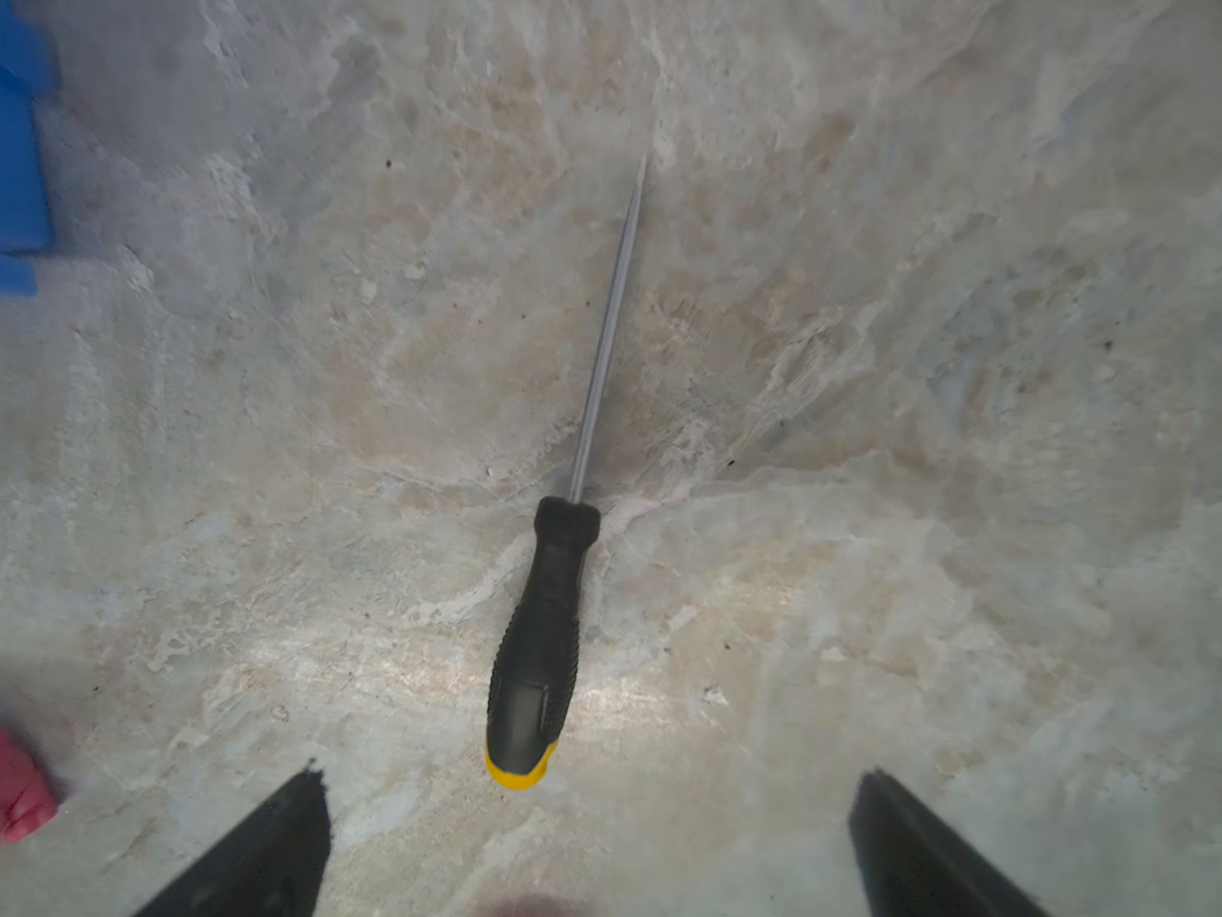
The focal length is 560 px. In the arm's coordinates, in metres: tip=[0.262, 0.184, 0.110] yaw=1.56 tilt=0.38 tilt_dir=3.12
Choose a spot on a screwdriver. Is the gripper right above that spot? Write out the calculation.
Screwdriver: at (532, 670)
Going straight down, the gripper lands at: (615, 618)
Error right in the image ≈ -0.025 m
Error up in the image ≈ -0.007 m
Image right, in the arm's axes = (cos(yaw), sin(yaw)) = (cos(1.56), sin(1.56)) = (0.011, 1.000)
Image up, in the arm's axes = (-sin(yaw), cos(yaw)) = (-1.000, 0.011)
Move = error right × image right + error up × image up = -0.025 × (0.011, 1.000) + (-0.007) × (-1.000, 0.011) = (0.007, -0.025) m
New position = tip + move = (0.262, 0.184) + (0.007, -0.025) = (0.269, 0.159) m
Distance to move = √(0.007² + (-0.025)²) = 0.026 m
Lined up (within 0.02 m)? 0.026 ≥ 0.02, so no
